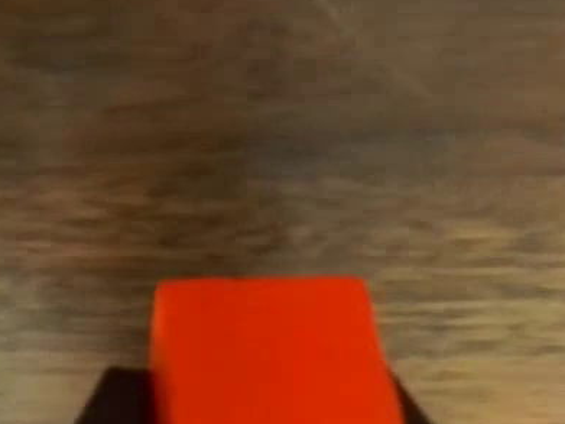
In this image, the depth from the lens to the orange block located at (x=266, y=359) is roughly 14.5 centimeters.
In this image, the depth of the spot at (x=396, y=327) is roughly 19.8 centimeters.
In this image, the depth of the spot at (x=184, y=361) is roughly 14.1 centimeters.
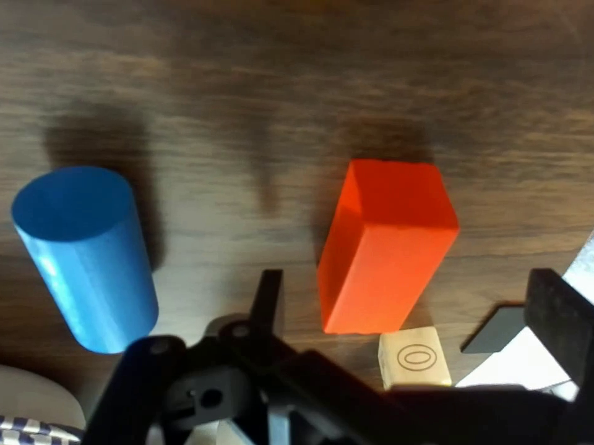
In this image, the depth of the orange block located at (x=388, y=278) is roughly 13.7 centimeters.
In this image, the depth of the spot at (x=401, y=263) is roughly 13.2 centimeters.
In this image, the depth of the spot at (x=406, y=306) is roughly 15.0 centimeters.
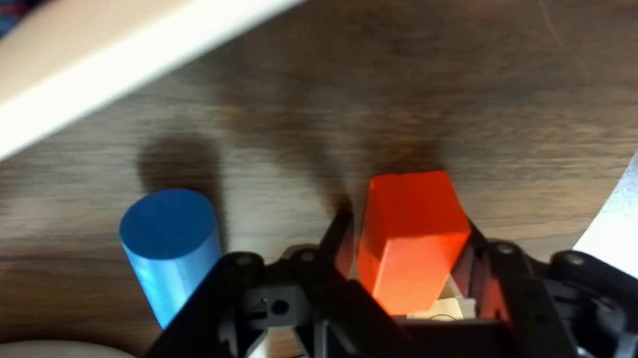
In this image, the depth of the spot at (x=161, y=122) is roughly 12.0 centimeters.
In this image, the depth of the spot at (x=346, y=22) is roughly 10.4 centimeters.
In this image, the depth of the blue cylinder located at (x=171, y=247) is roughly 12.5 centimeters.
